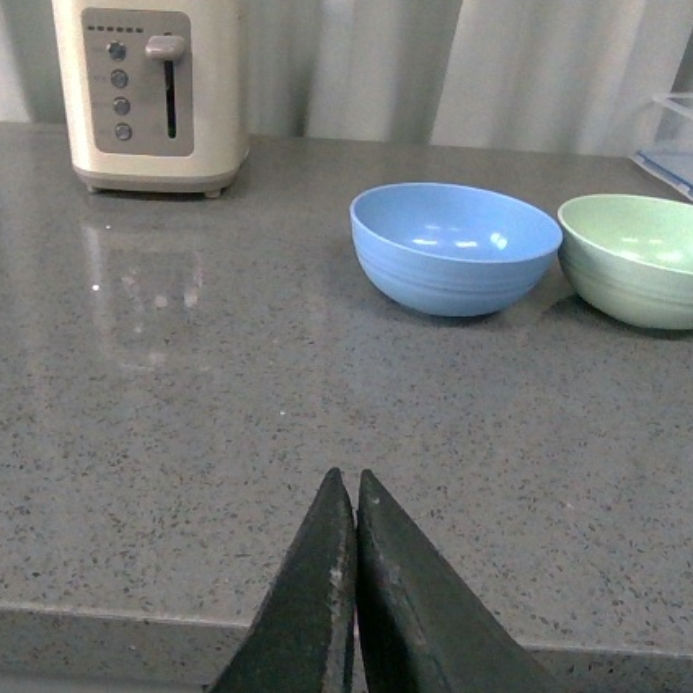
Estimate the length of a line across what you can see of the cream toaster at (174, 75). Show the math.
Physical size ≈ 15.3 cm
Endpoints: (61, 74), (247, 76)
Size in pixels = sqrt((247 - 61)^2 + (76 - 74)^2) = 186 px
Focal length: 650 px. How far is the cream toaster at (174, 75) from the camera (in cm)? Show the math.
Depth = focal length * physical size / size in pixels = 650 * 15.3 / 186 = 53.5 cm
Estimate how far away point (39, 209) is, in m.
0.553
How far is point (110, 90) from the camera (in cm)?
51.7
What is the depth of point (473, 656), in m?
0.063
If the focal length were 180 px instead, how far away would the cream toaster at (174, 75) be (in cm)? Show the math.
Depth = focal length * physical size / size in pixels = 180 * 15.3 / 186 = 14.8 cm
